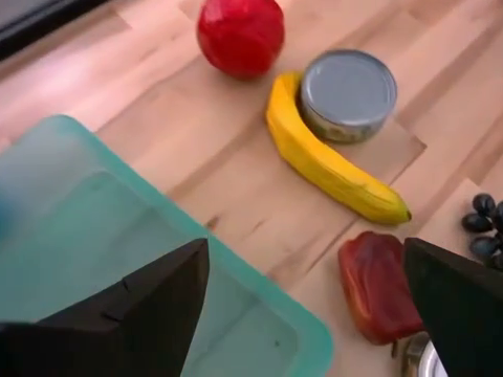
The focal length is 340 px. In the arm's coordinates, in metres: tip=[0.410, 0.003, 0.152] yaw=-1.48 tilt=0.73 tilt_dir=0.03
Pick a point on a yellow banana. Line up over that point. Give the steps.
Yellow banana: pixel (345, 182)
Going straight down, the gripper lands at: (280, 295)
Gap right in the image ≈ 0.051 m
Gap up in the image ≈ 0.085 m
Image right, in the arm's axes = (cos(yaw), sin(yaw)) = (cos(-1.48), sin(-1.48)) = (0.091, -0.996)
Image up, in the arm's axes = (-sin(yaw), cos(yaw)) = (0.996, 0.091)
Move = gap right × image right + gap up × image up = 0.051 × (0.091, -0.996) + 0.085 × (0.996, 0.091) = (0.089, -0.043) m
Goal = tip + move = (0.410, 0.003) + (0.089, -0.043) = (0.499, -0.040) m
Distance to move = √(0.089² + (-0.043)²) = 0.099 m
Lined up already (within 0.02 m)? 0.099 ≥ 0.02, so no
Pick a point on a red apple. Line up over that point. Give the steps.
Red apple: pixel (240, 24)
Going straight down, the gripper lands at: (280, 295)
Gap right in the image ≈ -0.035 m
Gap up in the image ≈ 0.208 m
Image right, in the arm's axes = (cos(yaw), sin(yaw)) = (cos(-1.48), sin(-1.48)) = (0.091, -0.996)
Image up, in the arm's axes = (-sin(yaw), cos(yaw)) = (0.996, 0.091)
Move = gap right × image right + gap up × image up = -0.035 × (0.091, -0.996) + 0.208 × (0.996, 0.091) = (0.204, 0.054) m
Goal = tip + move = (0.410, 0.003) + (0.204, 0.054) = (0.614, 0.057) m
Distance to move = √(0.204² + 0.054²) = 0.211 m
Lined up already (within 0.02 m)? 0.211 ≥ 0.02, so no
